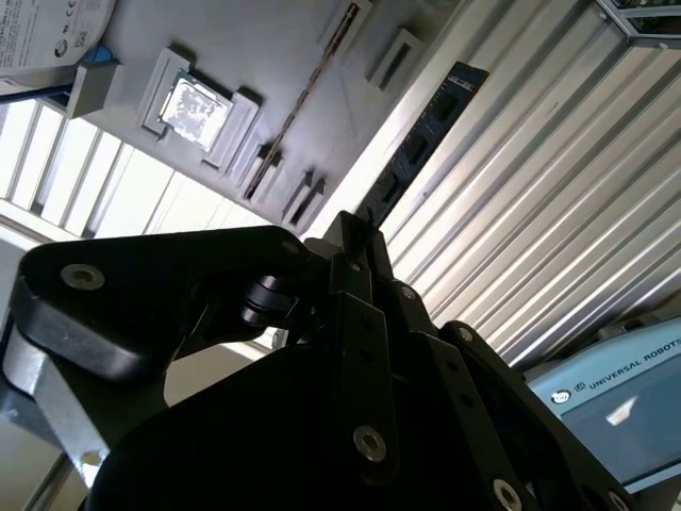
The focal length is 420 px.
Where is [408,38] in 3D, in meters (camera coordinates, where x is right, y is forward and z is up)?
(0.042, 0.256, 0.132)

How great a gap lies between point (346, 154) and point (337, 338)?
22.6 centimetres

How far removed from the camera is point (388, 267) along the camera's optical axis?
138mm

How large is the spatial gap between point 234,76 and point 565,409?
378 millimetres

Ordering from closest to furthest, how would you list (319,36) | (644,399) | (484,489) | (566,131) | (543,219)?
(484,489) → (319,36) → (566,131) → (543,219) → (644,399)

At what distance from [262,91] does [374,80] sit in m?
0.072

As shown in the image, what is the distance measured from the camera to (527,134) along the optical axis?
11.54 inches

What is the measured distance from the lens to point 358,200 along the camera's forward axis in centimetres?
31.6

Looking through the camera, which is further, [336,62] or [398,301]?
[336,62]

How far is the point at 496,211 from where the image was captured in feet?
1.052

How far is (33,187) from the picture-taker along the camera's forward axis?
309mm

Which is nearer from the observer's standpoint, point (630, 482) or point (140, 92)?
point (140, 92)

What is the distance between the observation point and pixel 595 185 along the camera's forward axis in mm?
313

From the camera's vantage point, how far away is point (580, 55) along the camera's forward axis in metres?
0.269

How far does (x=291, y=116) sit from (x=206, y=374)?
0.836 ft

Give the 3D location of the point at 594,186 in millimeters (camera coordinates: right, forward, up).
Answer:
(191, 313, 51)

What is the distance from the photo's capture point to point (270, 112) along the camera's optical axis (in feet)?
0.906

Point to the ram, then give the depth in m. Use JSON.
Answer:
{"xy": [426, 133], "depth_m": 0.131}
